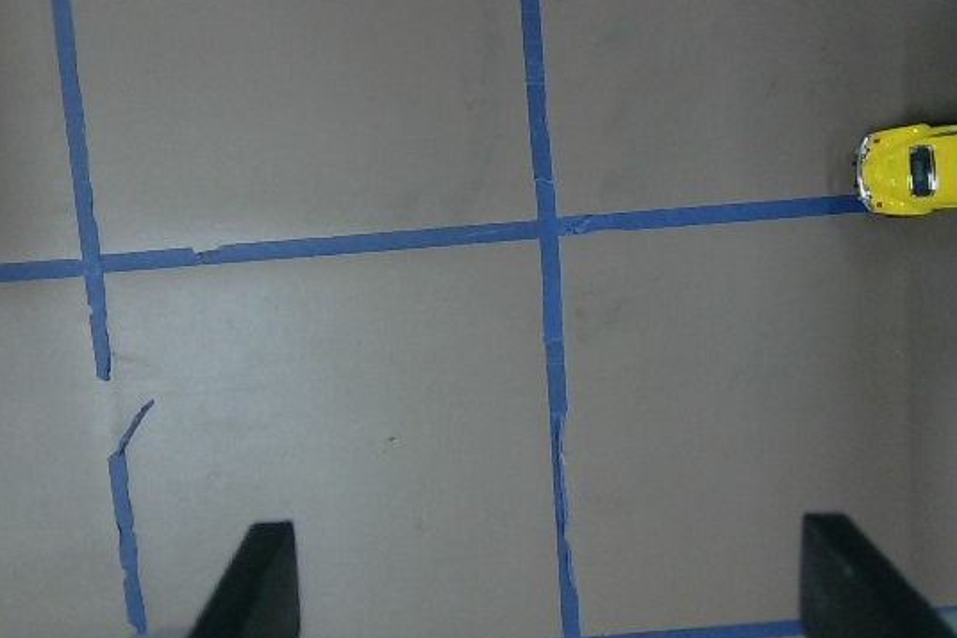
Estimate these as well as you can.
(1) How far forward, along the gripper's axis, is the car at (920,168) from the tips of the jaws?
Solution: 10.6 inches
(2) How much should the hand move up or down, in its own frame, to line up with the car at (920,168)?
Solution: 2.5 inches up
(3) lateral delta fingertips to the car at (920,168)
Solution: 8.2 inches right
